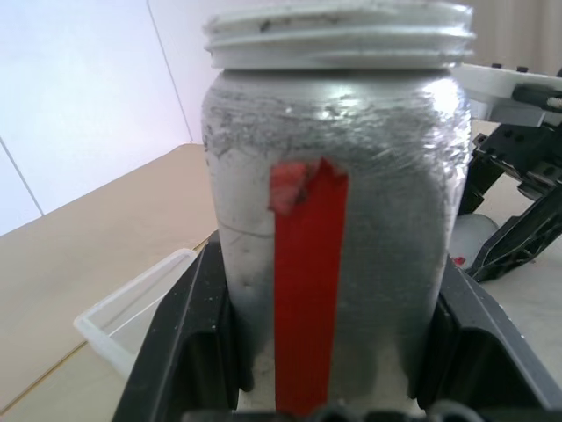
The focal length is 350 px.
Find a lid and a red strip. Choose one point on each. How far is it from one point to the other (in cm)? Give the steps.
Lid: pixel (363, 34), depth ≈ 5.2 cm
Red strip: pixel (309, 193), depth ≈ 5.8 cm
Gap across the image ≈ 2.5 cm
Depth gap = 5.8 - 5.2 = 0.6 cm
Distance = √(gap across the image² + depth gap²) = √(2.5² + 0.6²) = 2.6 cm
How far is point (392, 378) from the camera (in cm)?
6.5
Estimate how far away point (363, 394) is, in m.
0.07
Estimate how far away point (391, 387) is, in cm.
6.5
